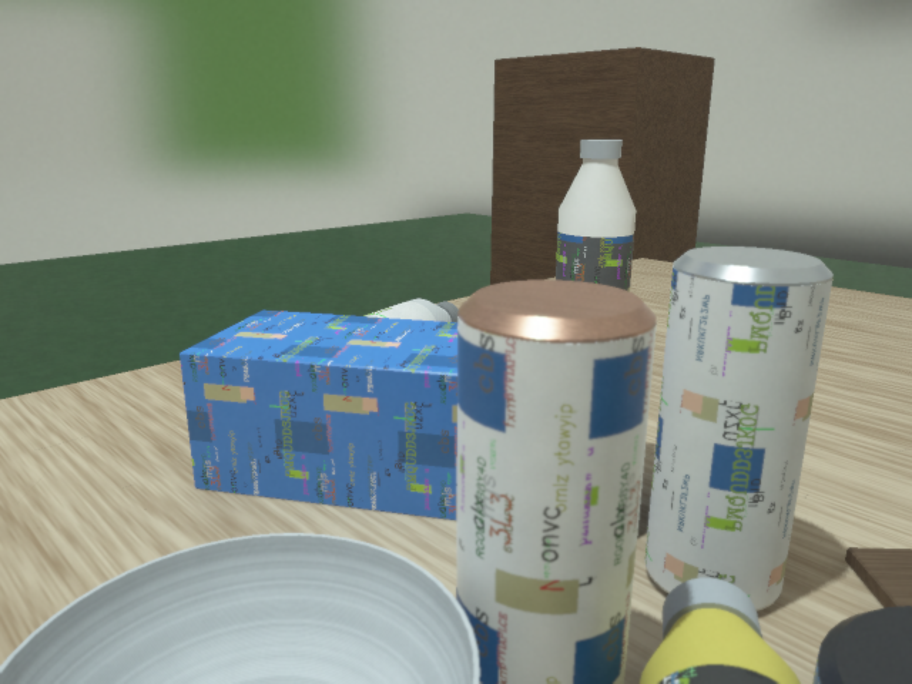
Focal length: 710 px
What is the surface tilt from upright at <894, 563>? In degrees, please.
90°

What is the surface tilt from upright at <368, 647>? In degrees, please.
39°

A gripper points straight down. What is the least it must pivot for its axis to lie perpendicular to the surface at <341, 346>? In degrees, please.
0°

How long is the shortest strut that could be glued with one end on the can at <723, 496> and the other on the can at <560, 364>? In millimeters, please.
48 millimeters

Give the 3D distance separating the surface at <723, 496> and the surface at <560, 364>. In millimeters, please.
120 millimeters

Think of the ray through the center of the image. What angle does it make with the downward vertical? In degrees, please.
73°

